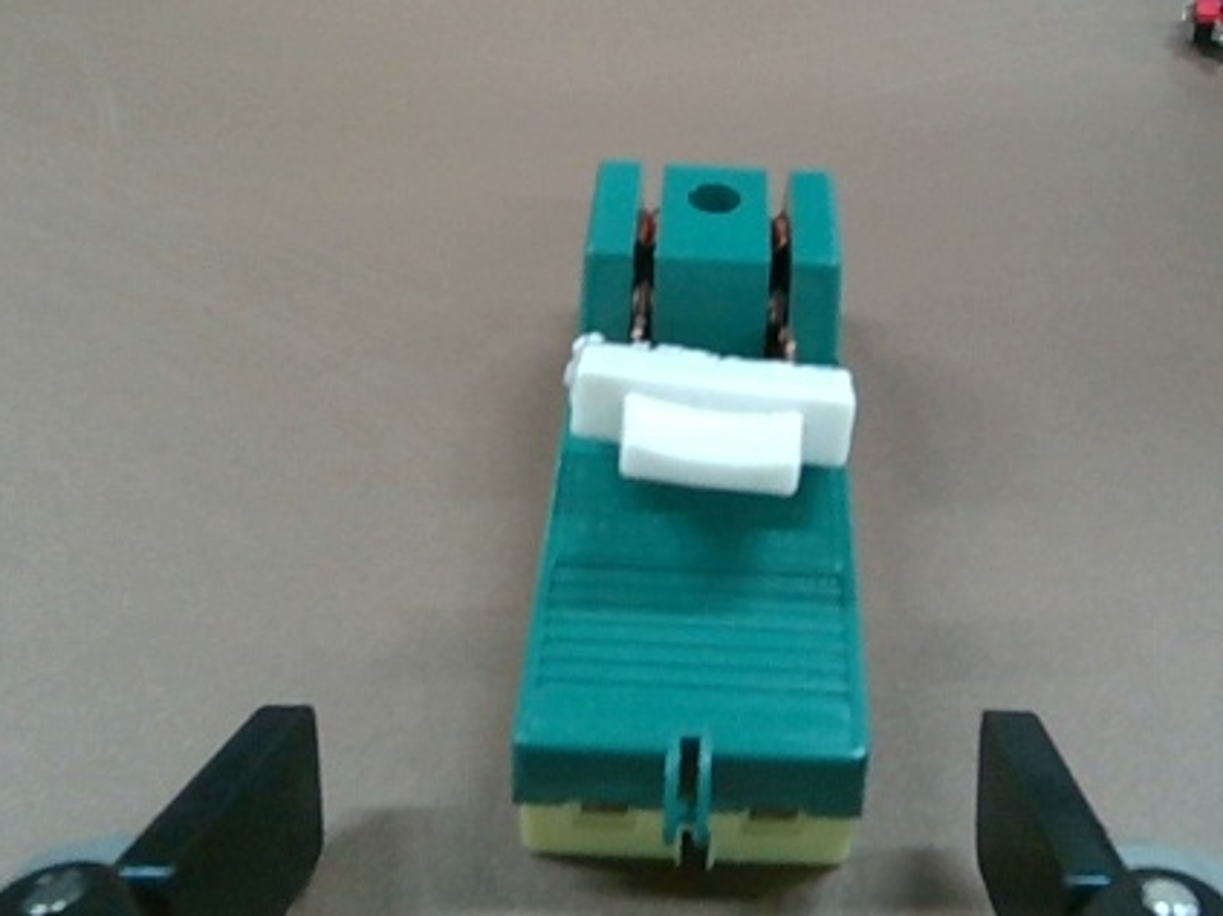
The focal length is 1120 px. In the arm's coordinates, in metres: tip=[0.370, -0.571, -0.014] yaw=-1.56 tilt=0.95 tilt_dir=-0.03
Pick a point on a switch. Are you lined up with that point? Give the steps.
Switch: at (704, 567)
Spot straight below the gripper: (650, 773)
Offset right in the picture ≈ 0.006 m
Offset up in the picture ≈ 0.013 m
Picture right, in the arm's axes = (cos(yaw), sin(yaw)) = (cos(-1.56), sin(-1.56)) = (0.011, -1.000)
Picture up, in the arm's axes = (-sin(yaw), cos(yaw)) = (1.000, 0.011)
Move = offset right · picture right + offset up · picture up = 0.006 · (0.011, -1.000) + 0.013 · (1.000, 0.011) = (0.013, -0.006) m
Target = tip + move = (0.370, -0.571) + (0.013, -0.006) = (0.383, -0.577) m
Distance to move = √(0.013² + (-0.006)²) = 0.014 m
Lined up (within 0.02 m)? 0.014 < 0.02, so yes
